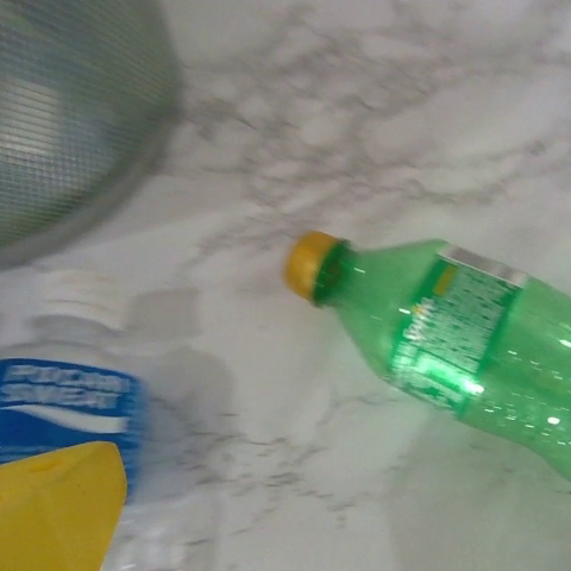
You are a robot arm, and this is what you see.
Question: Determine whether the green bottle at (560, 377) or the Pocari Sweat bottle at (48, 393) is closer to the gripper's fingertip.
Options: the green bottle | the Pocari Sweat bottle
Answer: the green bottle

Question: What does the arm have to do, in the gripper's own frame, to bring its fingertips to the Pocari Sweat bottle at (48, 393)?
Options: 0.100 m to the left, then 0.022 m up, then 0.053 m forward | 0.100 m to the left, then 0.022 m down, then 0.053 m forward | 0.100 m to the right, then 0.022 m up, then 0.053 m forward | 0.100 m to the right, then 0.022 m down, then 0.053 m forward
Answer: 0.100 m to the left, then 0.022 m down, then 0.053 m forward

